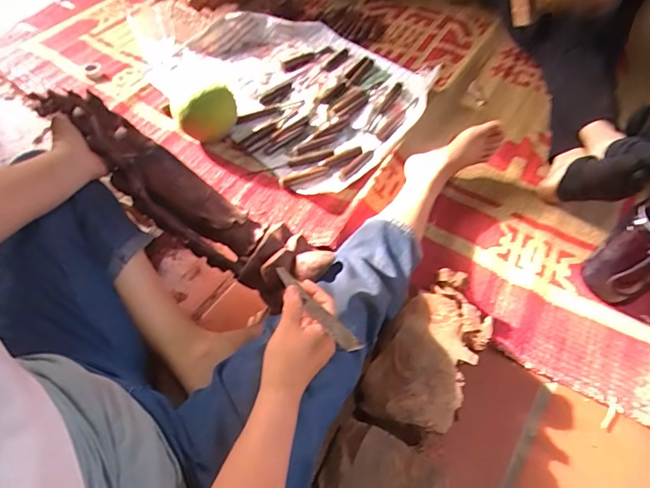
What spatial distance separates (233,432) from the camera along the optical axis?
39.8cm

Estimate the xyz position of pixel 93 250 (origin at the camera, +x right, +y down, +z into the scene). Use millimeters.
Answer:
(-293, 8, 524)

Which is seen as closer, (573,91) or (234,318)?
(234,318)

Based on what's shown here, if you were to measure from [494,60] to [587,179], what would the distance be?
525mm

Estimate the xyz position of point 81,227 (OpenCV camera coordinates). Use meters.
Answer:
(-0.311, -0.021, 0.529)

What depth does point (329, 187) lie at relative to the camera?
0.858 meters

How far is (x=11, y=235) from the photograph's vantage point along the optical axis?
49.6 cm

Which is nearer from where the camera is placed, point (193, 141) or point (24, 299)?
point (24, 299)

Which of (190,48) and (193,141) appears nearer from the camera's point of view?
(193,141)

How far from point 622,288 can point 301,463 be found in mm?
567

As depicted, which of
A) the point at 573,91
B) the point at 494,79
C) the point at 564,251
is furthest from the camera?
the point at 494,79

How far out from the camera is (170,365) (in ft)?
1.770

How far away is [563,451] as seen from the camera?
57.3cm

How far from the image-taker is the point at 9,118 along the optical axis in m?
0.984

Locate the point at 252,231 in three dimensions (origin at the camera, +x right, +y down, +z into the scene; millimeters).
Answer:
(-109, -19, 622)

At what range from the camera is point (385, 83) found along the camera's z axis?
1.058 meters

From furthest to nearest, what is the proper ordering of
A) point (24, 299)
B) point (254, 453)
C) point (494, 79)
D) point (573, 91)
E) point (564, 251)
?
point (494, 79)
point (573, 91)
point (564, 251)
point (24, 299)
point (254, 453)

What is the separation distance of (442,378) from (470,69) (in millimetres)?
859

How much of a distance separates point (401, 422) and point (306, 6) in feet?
4.247

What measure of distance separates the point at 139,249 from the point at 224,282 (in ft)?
0.649

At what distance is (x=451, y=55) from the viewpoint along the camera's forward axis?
108.3 cm

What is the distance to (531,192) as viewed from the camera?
2.732 ft

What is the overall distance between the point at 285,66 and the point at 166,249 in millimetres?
602
